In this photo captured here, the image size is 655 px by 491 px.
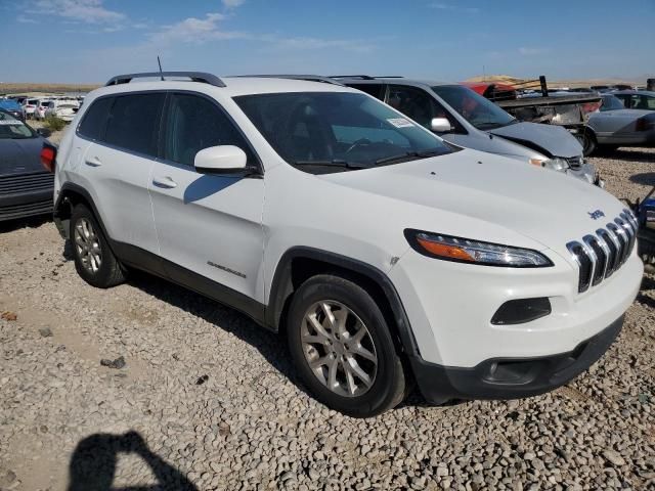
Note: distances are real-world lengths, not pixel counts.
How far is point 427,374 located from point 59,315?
3.19 m

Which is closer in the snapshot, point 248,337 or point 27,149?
point 248,337

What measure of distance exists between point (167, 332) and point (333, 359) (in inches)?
65.2

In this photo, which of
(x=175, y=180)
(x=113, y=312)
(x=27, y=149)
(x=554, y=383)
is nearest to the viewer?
(x=554, y=383)

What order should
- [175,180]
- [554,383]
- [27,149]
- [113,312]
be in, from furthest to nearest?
[27,149], [113,312], [175,180], [554,383]

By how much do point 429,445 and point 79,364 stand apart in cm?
233

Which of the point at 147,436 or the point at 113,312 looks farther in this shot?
the point at 113,312

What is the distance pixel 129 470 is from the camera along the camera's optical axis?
8.42ft

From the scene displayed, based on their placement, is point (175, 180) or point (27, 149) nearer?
point (175, 180)

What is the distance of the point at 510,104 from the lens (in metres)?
8.63

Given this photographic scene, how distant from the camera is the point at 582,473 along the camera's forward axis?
8.12ft

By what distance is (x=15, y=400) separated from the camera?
10.2ft

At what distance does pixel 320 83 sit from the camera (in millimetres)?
4195

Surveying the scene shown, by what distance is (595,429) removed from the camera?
2.76m

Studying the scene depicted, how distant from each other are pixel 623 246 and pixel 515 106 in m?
6.46

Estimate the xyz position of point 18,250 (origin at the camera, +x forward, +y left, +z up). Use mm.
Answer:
(6105, 3562, -53)

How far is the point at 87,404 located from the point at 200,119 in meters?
1.91

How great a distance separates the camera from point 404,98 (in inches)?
275

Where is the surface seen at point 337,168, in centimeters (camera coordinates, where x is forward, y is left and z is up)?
(302, -6, 44)

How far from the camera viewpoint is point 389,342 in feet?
8.32

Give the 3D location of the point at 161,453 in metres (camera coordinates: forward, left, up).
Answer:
(2.67, 0.84, -1.05)

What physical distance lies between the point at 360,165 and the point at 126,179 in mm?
1905

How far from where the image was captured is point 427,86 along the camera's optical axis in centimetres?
685
